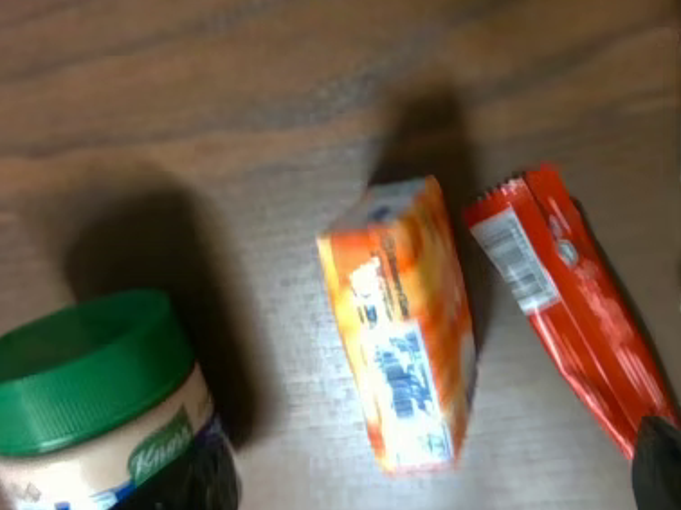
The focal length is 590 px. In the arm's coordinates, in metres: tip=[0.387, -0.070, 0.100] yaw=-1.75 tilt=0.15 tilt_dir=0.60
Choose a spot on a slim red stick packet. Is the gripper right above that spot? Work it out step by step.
Slim red stick packet: pixel (526, 226)
Going straight down, the gripper lands at: (447, 314)
Offset right in the image ≈ 0.023 m
Offset up in the image ≈ 0.014 m
Image right, in the arm's axes = (cos(yaw), sin(yaw)) = (cos(-1.75), sin(-1.75)) = (-0.178, -0.984)
Image up, in the arm's axes = (-sin(yaw), cos(yaw)) = (0.984, -0.178)
Move = offset right × image right + offset up × image up = 0.023 × (-0.178, -0.984) + 0.014 × (0.984, -0.178) = (0.010, -0.025) m
New position = tip + move = (0.387, -0.070) + (0.010, -0.025) = (0.397, -0.095) m
Distance to move = √(0.010² + (-0.025)²) = 0.027 m
Lined up (within 0.02 m)? 0.027 ≥ 0.02, so no
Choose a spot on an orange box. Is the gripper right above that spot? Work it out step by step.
Orange box: pixel (386, 253)
Going straight down, the gripper lands at: (447, 314)
Offset right in the image ≈ -0.015 m
Offset up in the image ≈ 0.020 m
Image right, in the arm's axes = (cos(yaw), sin(yaw)) = (cos(-1.75), sin(-1.75)) = (-0.178, -0.984)
Image up, in the arm's axes = (-sin(yaw), cos(yaw)) = (0.984, -0.178)
Move = offset right × image right + offset up × image up = -0.015 × (-0.178, -0.984) + 0.020 × (0.984, -0.178) = (0.022, 0.011) m
New position = tip + move = (0.387, -0.070) + (0.022, 0.011) = (0.409, -0.059) m
Distance to move = √(0.022² + 0.011²) = 0.025 m
Lined up (within 0.02 m)? 0.025 ≥ 0.02, so no
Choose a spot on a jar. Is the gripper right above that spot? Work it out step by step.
Jar: pixel (83, 393)
Going straight down, the gripper lands at: (447, 314)
Offset right in the image ≈ -0.102 m
Offset up in the image ≈ -0.025 m
Image right, in the arm's axes = (cos(yaw), sin(yaw)) = (cos(-1.75), sin(-1.75)) = (-0.178, -0.984)
Image up, in the arm's axes = (-sin(yaw), cos(yaw)) = (0.984, -0.178)
Move = offset right × image right + offset up × image up = -0.102 × (-0.178, -0.984) + (-0.025) × (0.984, -0.178) = (-0.006, 0.105) m
New position = tip + move = (0.387, -0.070) + (-0.006, 0.105) = (0.381, 0.035) m
Distance to move = √((-0.006)² + 0.105²) = 0.105 m
Lined up (within 0.02 m)? 0.105 ≥ 0.02, so no
